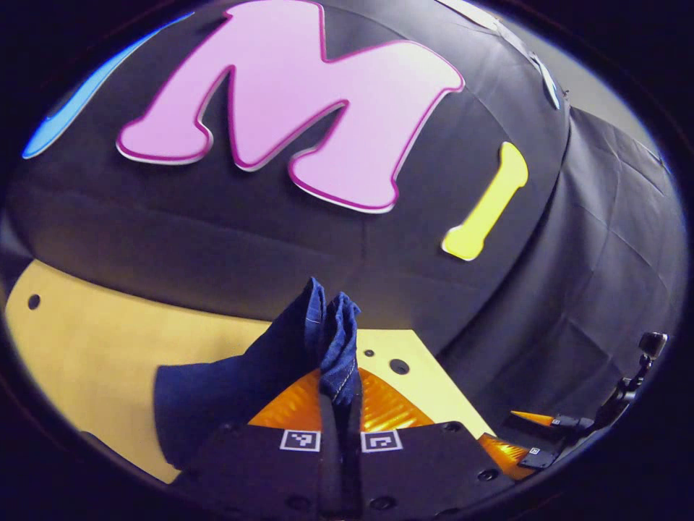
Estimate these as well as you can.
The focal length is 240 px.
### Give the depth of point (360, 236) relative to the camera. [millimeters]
332

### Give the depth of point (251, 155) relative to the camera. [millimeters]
211

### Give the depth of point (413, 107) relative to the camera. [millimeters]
211

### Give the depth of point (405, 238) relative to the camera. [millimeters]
357

